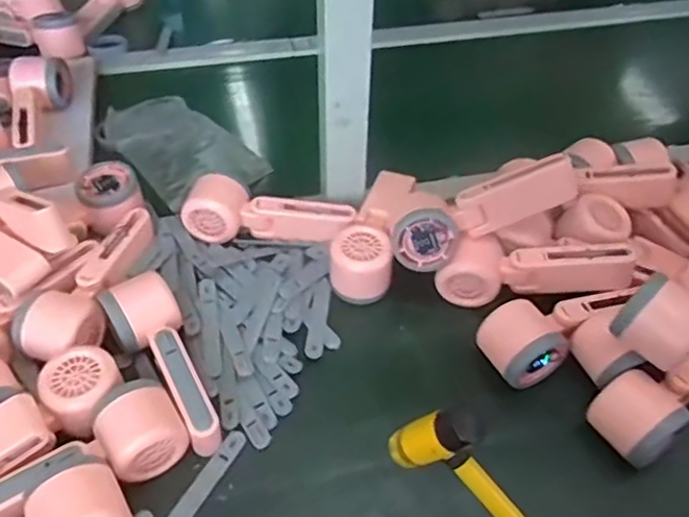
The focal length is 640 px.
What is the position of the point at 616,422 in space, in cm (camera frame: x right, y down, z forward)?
(20.6, 12.4, 49.0)

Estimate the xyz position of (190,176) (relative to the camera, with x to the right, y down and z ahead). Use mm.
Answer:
(-166, -88, 689)

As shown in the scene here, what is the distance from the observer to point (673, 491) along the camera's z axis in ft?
1.617

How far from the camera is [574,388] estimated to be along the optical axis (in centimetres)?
53.3

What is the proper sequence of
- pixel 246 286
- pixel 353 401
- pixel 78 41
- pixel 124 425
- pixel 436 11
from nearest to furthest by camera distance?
1. pixel 124 425
2. pixel 353 401
3. pixel 246 286
4. pixel 78 41
5. pixel 436 11

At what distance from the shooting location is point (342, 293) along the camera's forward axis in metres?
0.589

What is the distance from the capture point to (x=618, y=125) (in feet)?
5.422

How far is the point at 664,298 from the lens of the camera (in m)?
0.485

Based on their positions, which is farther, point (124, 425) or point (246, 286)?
point (246, 286)

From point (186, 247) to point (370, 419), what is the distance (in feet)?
0.815

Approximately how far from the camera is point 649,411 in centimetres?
48.4

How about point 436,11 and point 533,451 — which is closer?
point 533,451

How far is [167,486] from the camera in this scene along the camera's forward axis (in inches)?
18.65

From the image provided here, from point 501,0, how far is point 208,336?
3.168ft

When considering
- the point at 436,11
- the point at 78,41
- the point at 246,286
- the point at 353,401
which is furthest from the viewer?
the point at 436,11

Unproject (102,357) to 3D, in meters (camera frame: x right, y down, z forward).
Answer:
(-0.189, 0.077, 0.497)

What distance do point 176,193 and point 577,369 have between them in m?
0.433

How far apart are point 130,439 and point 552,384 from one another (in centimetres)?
33.6

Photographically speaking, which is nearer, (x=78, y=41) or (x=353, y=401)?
(x=353, y=401)

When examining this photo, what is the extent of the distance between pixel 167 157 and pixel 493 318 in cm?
39.2

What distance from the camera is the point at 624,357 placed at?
1.631 ft

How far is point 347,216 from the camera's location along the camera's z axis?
62.9 centimetres

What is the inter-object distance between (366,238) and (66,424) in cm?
29.0
